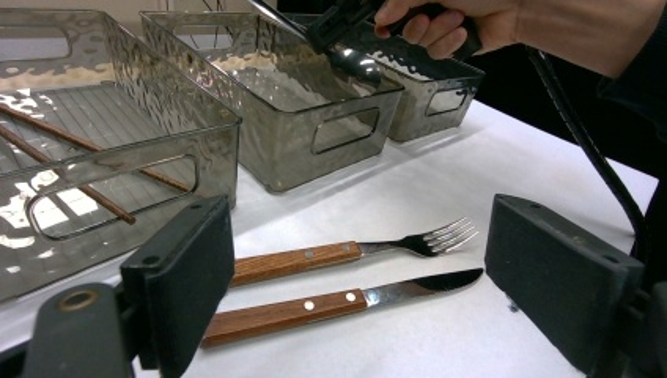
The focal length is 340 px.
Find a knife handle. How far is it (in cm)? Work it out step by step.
Location: (239, 325)
Endpoints: (279, 303), (285, 329)
Size in pixels = sqrt((285 - 279)^2 + (329 - 303)^2) = 27 px
Actual size: about 1.5 cm
Depth = focal length * actual size / size in pixels = 340 * 1.5 / 27 = 18.9 cm
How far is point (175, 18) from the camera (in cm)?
40.7
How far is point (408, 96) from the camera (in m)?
0.366
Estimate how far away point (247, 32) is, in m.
0.475
